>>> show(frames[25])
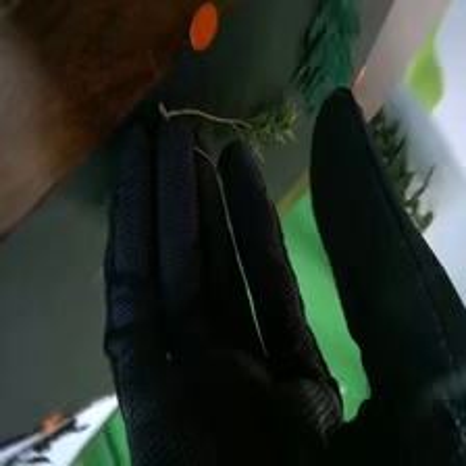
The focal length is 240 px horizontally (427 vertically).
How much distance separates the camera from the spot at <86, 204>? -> The spot at <86, 204> sits about 0.110m away.
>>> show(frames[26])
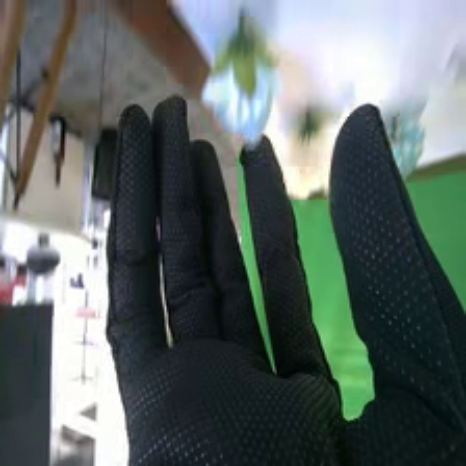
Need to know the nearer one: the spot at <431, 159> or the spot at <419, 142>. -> I'd say the spot at <419, 142>.
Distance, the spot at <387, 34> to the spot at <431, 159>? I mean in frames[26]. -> They're about 0.189m apart.
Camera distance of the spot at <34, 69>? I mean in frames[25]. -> Close to 0.067m.
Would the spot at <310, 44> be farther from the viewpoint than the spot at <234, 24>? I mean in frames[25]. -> Yes
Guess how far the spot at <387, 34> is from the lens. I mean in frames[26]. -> It's about 0.150m away.
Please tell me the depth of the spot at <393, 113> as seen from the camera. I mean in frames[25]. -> 2.512m from the camera.
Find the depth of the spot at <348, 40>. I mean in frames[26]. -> Estimated at 0.154m.
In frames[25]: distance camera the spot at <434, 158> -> The camera is 2.396m from the spot at <434, 158>.
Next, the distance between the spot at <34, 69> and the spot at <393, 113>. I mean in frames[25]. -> About 3.097m.
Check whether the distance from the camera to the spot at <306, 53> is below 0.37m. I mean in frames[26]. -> Yes
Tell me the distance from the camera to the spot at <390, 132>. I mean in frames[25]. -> I'd say 2.482m.
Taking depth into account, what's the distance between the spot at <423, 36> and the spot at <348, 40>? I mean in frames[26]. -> Roughly 0.046m in a straight line.
